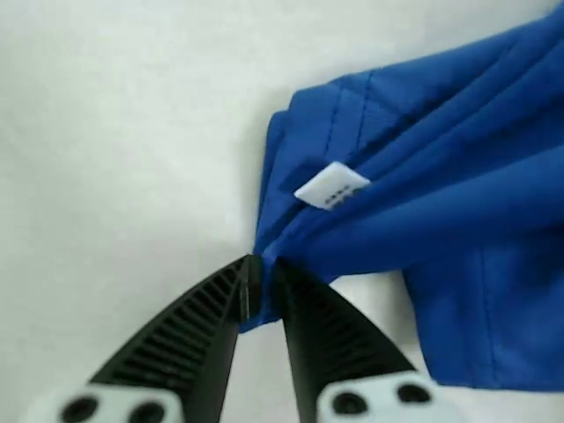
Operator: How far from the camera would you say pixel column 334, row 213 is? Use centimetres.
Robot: about 11.8 cm
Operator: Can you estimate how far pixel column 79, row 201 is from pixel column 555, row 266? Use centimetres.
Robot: about 14.4 cm
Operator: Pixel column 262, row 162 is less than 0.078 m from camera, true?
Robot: no
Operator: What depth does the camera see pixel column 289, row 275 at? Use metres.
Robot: about 0.118 m
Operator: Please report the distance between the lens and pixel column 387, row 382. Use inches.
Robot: about 3.0 in
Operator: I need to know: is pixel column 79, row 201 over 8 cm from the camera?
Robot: yes
